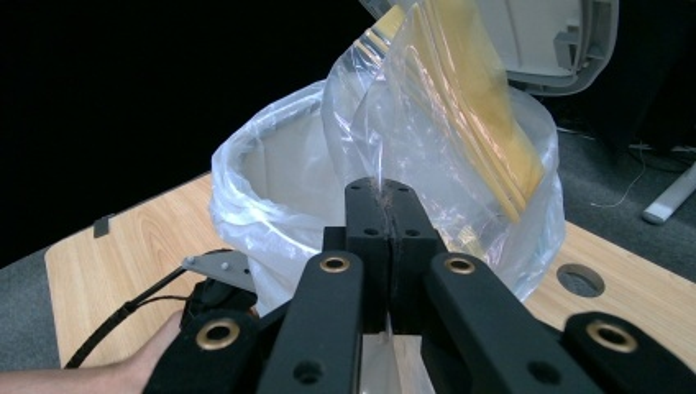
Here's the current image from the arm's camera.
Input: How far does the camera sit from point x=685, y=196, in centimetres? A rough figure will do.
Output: 135 cm
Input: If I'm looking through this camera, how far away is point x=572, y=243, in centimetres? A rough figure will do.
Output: 46 cm
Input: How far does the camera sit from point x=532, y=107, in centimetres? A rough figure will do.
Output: 24 cm
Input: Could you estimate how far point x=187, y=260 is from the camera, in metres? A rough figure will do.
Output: 0.27 m
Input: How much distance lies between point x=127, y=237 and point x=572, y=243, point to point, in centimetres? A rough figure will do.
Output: 64 cm
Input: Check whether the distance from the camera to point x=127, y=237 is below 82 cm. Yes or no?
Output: yes
